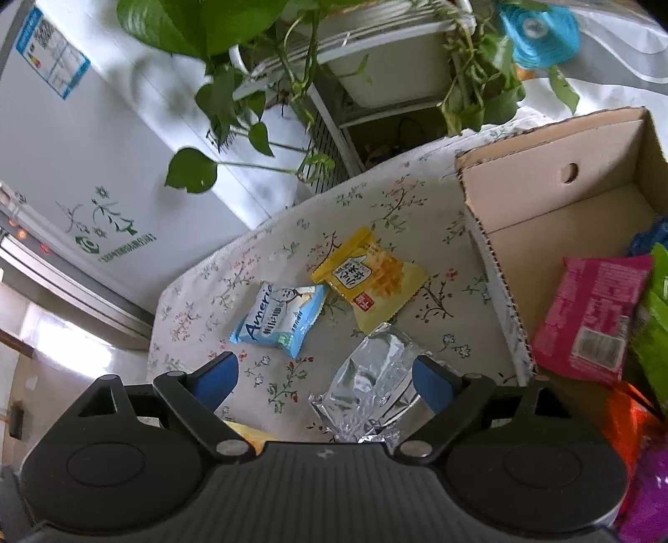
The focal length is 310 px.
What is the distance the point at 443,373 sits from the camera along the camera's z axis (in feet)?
0.331

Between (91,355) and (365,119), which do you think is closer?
(365,119)

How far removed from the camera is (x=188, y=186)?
244mm

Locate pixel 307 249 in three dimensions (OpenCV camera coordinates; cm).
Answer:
(-1.7, -3.6, 31.8)

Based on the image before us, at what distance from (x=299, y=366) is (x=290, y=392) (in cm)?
2.2

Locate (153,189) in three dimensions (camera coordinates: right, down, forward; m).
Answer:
(-0.199, -0.112, 0.311)

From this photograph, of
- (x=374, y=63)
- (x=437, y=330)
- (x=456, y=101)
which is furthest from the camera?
(x=374, y=63)

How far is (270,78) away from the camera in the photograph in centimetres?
22.8

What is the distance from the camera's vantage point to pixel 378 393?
0.179 m

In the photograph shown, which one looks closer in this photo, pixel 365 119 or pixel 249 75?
pixel 249 75

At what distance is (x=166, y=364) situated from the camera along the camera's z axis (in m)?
0.328

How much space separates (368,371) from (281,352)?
98 mm

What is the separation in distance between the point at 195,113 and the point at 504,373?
0.373 m

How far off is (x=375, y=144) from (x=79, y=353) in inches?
53.86

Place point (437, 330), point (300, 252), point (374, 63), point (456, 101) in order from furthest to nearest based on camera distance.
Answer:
point (374, 63)
point (300, 252)
point (456, 101)
point (437, 330)

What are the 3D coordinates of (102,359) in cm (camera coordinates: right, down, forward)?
(-84.7, 28.2, 94.1)

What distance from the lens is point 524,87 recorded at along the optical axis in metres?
0.233

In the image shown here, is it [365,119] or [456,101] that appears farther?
[365,119]

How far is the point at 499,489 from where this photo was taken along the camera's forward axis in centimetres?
3.9

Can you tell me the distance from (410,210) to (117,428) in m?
0.283

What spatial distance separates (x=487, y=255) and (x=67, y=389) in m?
1.530

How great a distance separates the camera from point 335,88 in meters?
0.482

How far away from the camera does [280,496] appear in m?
0.043
